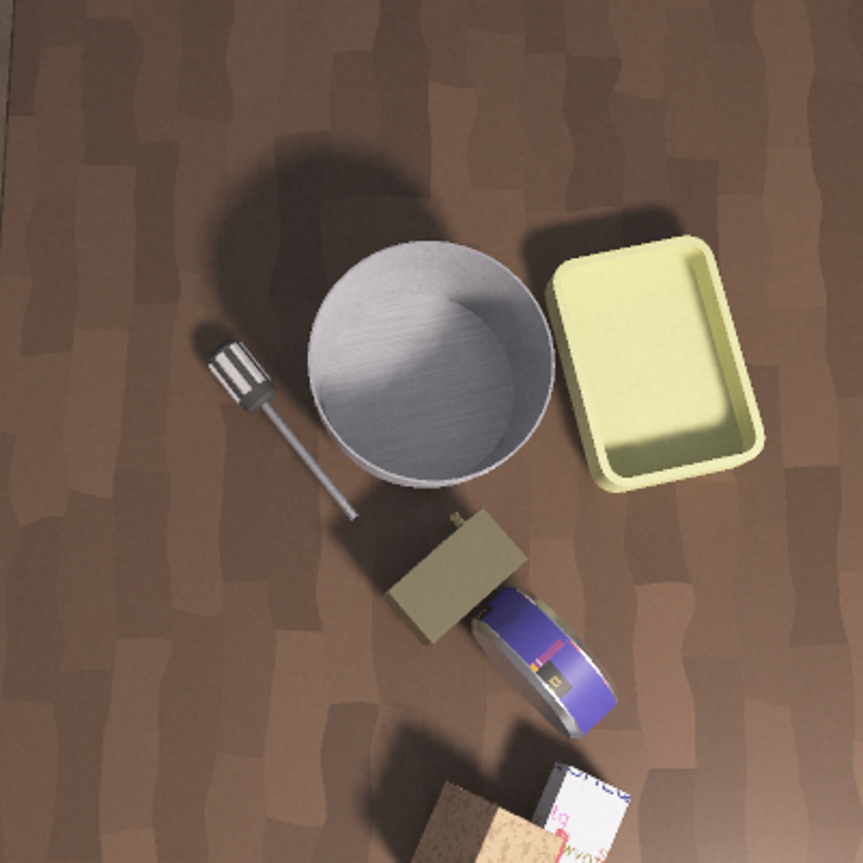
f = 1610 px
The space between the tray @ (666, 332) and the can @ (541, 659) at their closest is 3.2 inches.
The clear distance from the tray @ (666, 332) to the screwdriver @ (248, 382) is 5.5 inches.
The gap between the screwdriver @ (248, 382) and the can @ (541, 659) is 3.5 inches.
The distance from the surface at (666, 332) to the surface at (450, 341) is 5.1 inches.
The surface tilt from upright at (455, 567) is 90°.
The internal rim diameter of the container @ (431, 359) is 5.2 inches.
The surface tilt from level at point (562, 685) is 16°.
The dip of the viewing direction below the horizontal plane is 80°.
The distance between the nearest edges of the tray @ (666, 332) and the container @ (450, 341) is 1.0 inches.
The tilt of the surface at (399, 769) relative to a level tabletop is 0°.
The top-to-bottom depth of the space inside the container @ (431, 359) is 3.4 inches.
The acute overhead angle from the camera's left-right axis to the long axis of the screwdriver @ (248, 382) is 51°.
